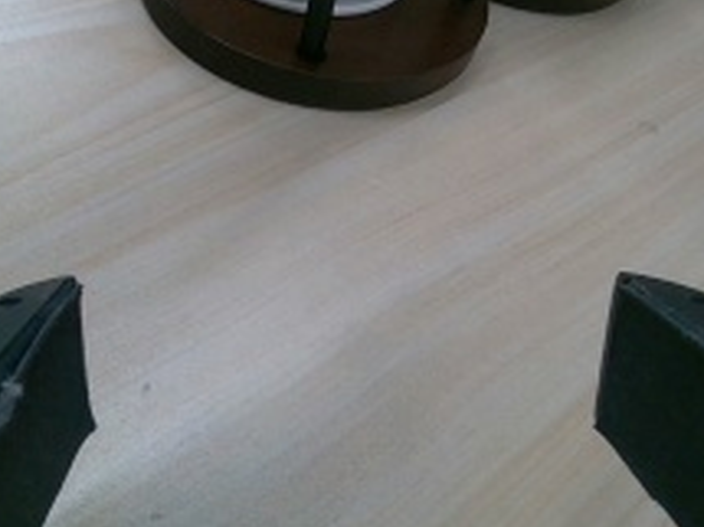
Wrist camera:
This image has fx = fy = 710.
### Say which is nearer to the lens: the spot at (8, 332) or the spot at (73, 247).
the spot at (8, 332)

### how far away is the spot at (76, 76) from the camera in this shot
approx. 0.173 m

### Estimate depth: the spot at (532, 443).
approx. 0.149 m

### Can you tell how far the spot at (446, 158) is from the camera?
approx. 0.194 m

### Is it the spot at (34, 374) or the spot at (76, 93) that's farther from the camera?
the spot at (76, 93)

### If you stretched a string from the spot at (532, 443) straight to the spot at (34, 374), how long would it be?
approx. 0.107 m

### Kindly provide the distance between the spot at (8, 332) and the spot at (76, 93).
approx. 0.114 m

